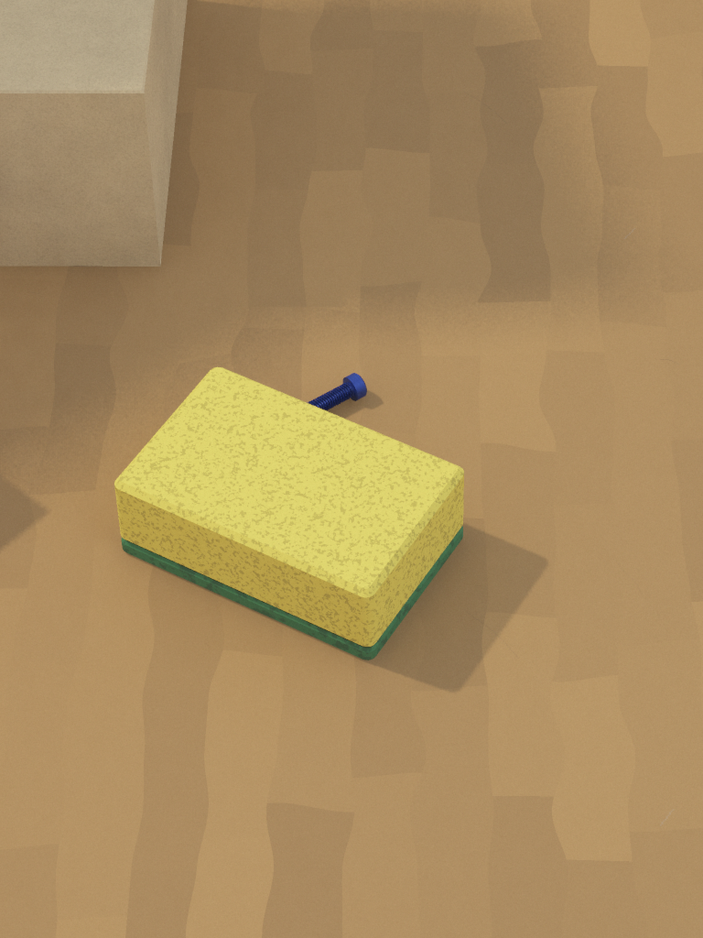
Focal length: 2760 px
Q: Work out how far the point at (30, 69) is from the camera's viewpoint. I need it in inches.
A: I'd say 38.5 inches.
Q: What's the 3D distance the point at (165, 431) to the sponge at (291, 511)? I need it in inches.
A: That's roughly 2.2 inches.
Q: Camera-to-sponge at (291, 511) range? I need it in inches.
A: 35.6 inches or so.
